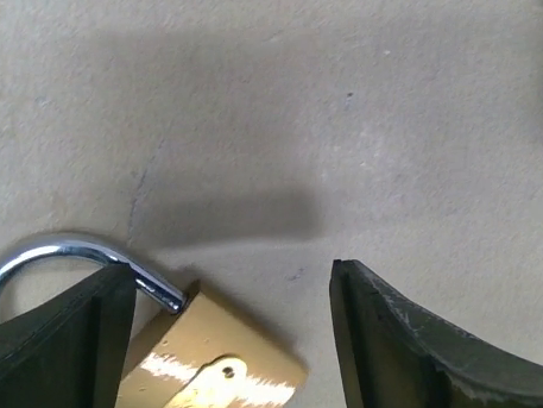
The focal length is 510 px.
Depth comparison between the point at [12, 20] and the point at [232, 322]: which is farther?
the point at [232, 322]

